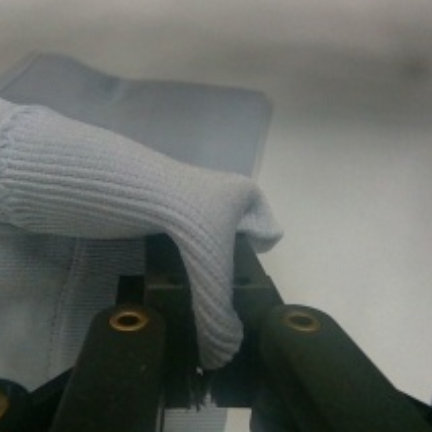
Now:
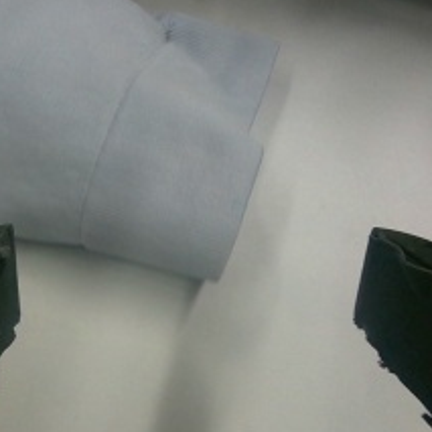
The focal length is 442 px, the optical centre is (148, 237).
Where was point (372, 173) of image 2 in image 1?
[392, 220]
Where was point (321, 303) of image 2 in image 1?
hidden
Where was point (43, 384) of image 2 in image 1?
out of view
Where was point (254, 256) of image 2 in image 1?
hidden
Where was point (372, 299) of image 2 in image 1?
on the gripper
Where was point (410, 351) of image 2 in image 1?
on the gripper
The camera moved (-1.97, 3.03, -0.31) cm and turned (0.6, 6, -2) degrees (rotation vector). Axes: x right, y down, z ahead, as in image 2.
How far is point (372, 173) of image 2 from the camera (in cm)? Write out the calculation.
In image 1: (392, 220)
Lens distortion: small
Without the rotation = (392, 220) rotated by (-0.6, -6, 2) degrees = (335, 233)
Disparity in y = 233 - 173 = 60 px
Pixels from centre = 233 - 237 = -4 px
Depth = (focal length * move down - pixels from centre * move ahead) / disparity = (442 * 3.03 - (-4) * (-0.31)) / 60 = (1339.26 - 1.24) / 60 = 1338.02 / 60 = 22.3 cm
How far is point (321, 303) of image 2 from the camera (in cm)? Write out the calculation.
In image 1: hidden, so can't triangulate
Depth by eye: about 19.1 cm
